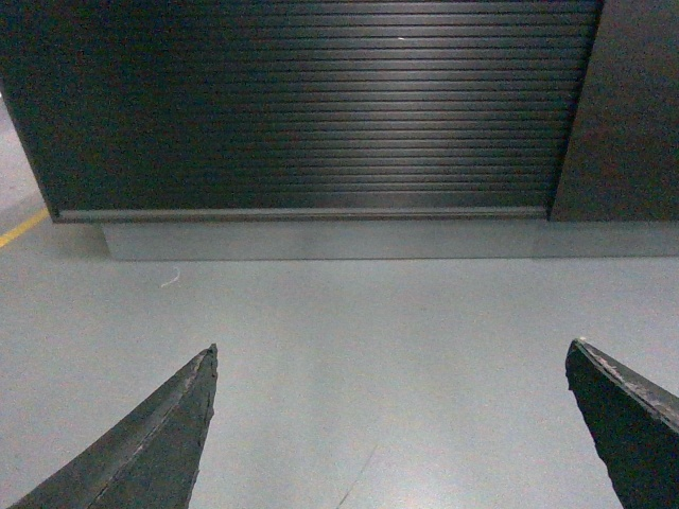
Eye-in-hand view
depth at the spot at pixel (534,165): 103 centimetres
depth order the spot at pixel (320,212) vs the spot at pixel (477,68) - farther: the spot at pixel (320,212)
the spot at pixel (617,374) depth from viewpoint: 8 centimetres
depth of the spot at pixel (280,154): 103 centimetres
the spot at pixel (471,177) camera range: 105 centimetres
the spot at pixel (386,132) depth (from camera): 100 centimetres
